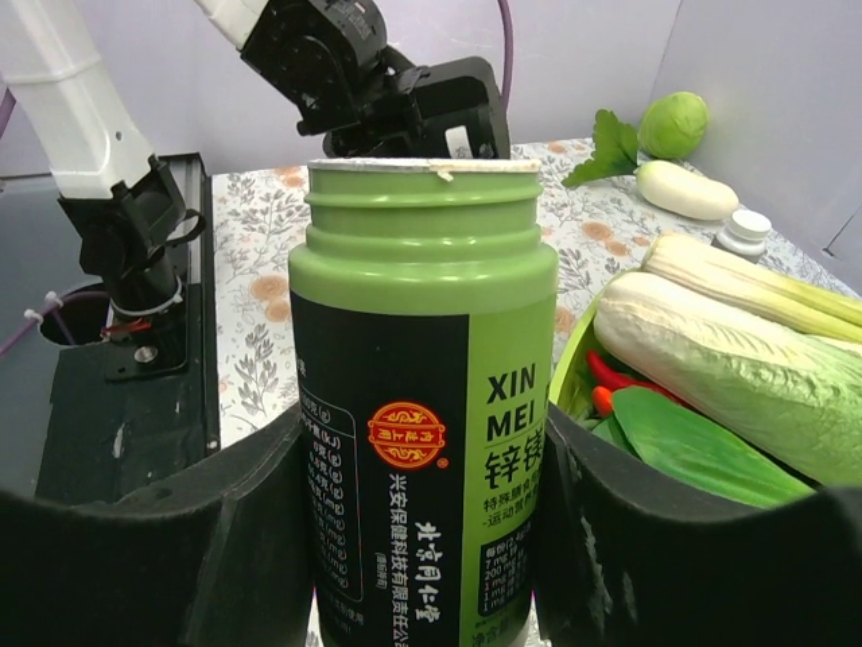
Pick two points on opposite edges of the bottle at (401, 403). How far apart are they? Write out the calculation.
Real span ~ 4.4 cm
Edge pixels: (301, 403), (546, 403)
Apparent span = 546 - 301 = 245 px
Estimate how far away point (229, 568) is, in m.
0.072
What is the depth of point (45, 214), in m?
0.643
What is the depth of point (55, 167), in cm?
39.9
